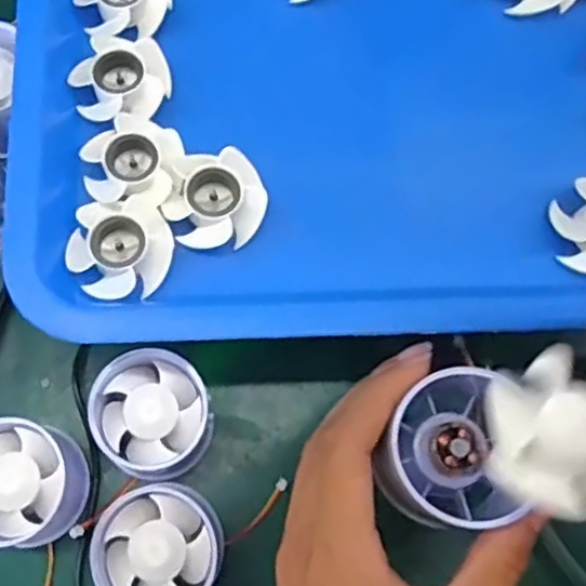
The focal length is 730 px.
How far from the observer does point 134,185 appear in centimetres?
30.1

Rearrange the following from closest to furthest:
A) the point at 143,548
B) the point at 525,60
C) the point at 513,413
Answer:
the point at 513,413 < the point at 143,548 < the point at 525,60

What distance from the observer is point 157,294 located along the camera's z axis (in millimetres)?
305

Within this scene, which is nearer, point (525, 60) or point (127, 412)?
point (127, 412)

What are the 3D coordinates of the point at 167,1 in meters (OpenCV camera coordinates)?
(-0.060, -0.139, 0.335)

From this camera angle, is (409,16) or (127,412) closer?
(127,412)

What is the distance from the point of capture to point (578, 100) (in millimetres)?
354

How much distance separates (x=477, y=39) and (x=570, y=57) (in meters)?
0.043

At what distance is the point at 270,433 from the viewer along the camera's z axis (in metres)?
0.363

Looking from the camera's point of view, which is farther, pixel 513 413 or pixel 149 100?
pixel 149 100

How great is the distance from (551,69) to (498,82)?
24mm

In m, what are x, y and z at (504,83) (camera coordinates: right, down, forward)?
(0.101, -0.101, 0.359)

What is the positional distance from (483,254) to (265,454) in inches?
5.55

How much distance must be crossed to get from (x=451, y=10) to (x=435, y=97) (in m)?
0.044

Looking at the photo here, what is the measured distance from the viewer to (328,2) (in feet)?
1.171

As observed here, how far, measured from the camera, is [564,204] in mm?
333

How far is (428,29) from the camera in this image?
1.187ft

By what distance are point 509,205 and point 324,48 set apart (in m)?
0.117

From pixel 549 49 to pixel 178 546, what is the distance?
28.6 centimetres

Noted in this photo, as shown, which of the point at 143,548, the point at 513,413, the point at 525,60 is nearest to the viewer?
the point at 513,413

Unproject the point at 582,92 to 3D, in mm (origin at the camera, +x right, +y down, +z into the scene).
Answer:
(134, -95, 354)

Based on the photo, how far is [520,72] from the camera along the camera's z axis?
0.359 m

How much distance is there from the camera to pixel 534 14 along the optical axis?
35.7 cm
